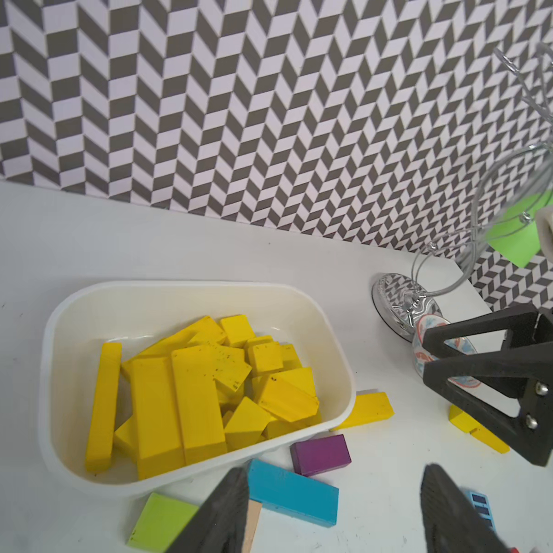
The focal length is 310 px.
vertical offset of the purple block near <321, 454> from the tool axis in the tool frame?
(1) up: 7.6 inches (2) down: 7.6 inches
(2) down: 7.6 inches
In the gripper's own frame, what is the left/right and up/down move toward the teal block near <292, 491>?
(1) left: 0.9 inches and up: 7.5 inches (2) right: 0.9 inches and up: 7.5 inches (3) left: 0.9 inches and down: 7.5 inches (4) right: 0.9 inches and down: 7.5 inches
(3) left: 0.9 inches and down: 7.5 inches
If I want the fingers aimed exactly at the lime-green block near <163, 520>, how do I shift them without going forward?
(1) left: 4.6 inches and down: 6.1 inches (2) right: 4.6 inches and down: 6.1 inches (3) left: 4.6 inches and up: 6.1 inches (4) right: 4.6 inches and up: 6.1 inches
(1) left: 4.6 inches and down: 6.1 inches
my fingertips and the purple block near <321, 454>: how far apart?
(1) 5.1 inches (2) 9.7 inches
(2) 9.7 inches
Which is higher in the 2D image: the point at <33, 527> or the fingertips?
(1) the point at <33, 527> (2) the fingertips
(2) the fingertips
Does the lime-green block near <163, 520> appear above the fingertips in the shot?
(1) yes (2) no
(2) no
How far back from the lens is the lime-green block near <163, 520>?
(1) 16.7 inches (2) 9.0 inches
(2) 9.0 inches
